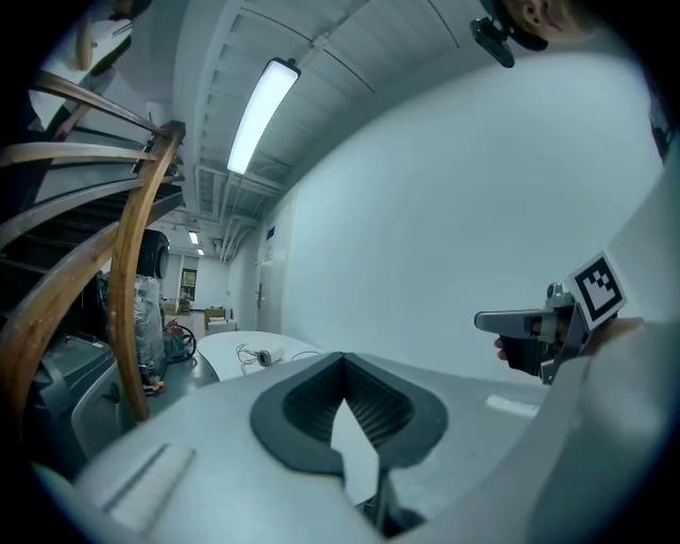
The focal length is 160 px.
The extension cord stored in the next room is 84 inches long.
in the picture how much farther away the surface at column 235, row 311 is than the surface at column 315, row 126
2444 mm more distance.

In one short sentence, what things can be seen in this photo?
There is a wooden-railed staircase, a white table with a small white object and a cable, a gripper with a black-and-white square marker, a door, a white wall and ceiling lights.

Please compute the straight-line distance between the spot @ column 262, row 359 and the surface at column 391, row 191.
Around 901 mm, point to point.

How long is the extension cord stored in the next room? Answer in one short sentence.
The extension cord is 84 inches long.

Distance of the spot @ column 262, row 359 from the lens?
Looks like 586 mm.

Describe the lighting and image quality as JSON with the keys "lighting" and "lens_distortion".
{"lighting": "indoor, from bright ceiling lights", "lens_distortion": "strong fisheye curve with dark corners"}

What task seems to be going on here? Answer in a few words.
Handling items with hand-held grippers

